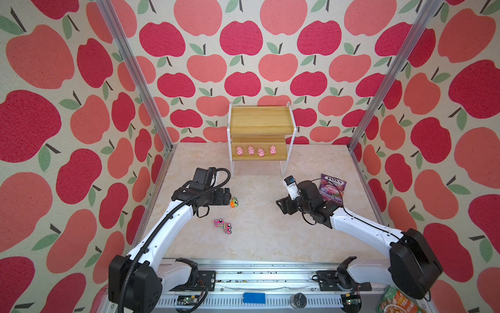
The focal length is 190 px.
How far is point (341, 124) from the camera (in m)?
1.159
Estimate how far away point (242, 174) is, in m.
1.097
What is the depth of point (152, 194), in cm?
106.8
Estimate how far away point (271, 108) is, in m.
0.933
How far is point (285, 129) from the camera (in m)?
0.836
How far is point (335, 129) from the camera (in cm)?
118.1
